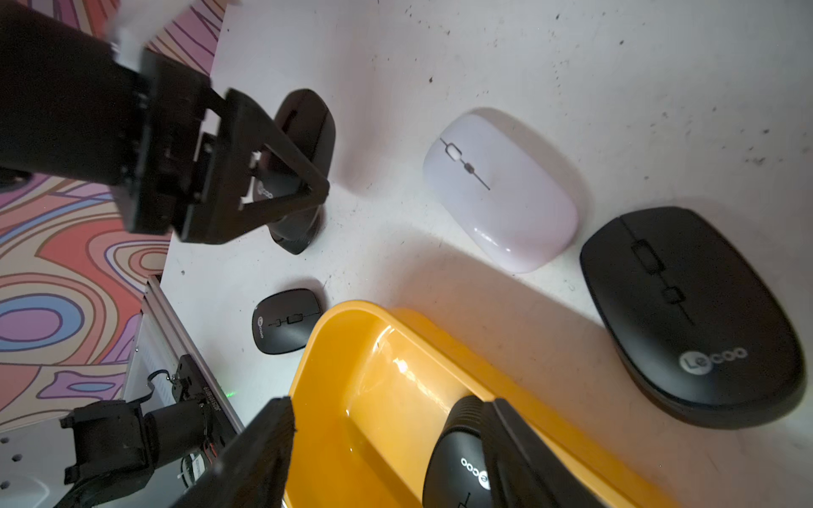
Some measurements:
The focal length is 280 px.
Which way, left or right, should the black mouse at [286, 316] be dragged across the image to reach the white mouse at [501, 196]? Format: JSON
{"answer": "right"}
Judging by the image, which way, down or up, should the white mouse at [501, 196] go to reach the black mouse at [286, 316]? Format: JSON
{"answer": "down"}
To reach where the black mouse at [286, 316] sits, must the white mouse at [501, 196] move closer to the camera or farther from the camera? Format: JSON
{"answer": "farther"}
